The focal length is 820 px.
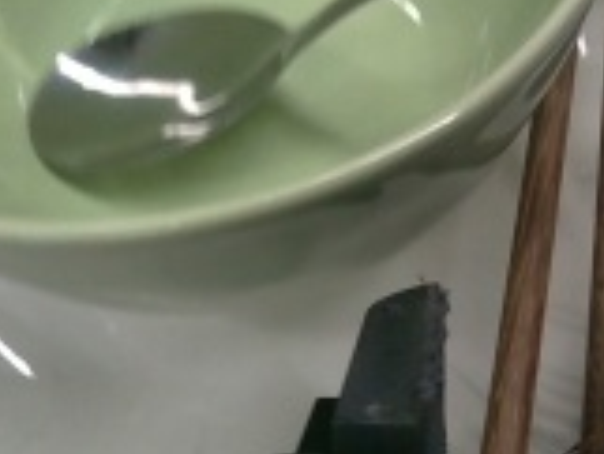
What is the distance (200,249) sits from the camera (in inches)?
3.47

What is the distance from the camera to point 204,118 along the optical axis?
0.488ft

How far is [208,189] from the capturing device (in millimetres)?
156

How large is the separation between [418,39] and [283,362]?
0.222 feet

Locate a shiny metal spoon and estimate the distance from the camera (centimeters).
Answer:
(155, 73), 15.6 centimeters

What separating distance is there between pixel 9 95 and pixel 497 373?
0.110m

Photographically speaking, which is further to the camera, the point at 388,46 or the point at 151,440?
the point at 388,46

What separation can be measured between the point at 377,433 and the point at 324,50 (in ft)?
0.369

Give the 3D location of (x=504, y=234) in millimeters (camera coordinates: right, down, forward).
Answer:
(39, 1, 152)

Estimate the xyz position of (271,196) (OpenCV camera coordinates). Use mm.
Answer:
(-2, -3, 83)

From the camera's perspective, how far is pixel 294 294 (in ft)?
0.497

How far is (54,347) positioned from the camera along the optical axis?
0.501ft

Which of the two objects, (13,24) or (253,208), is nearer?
(253,208)

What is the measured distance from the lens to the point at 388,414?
0.072m

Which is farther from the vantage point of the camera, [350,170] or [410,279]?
[410,279]

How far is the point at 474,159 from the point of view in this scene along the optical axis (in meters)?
0.101

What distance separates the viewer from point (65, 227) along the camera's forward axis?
0.279ft

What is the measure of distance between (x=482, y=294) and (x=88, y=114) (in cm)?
7.7
